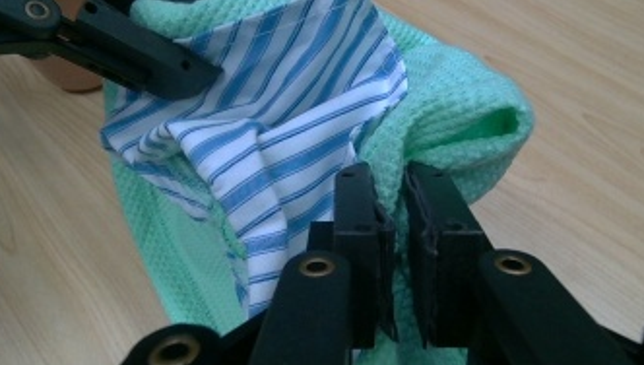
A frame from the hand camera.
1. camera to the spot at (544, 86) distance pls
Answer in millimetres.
272 millimetres
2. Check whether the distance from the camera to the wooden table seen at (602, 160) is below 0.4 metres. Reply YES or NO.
YES
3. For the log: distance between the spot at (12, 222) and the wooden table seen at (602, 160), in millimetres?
342 millimetres
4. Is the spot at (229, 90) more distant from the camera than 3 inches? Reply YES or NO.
YES
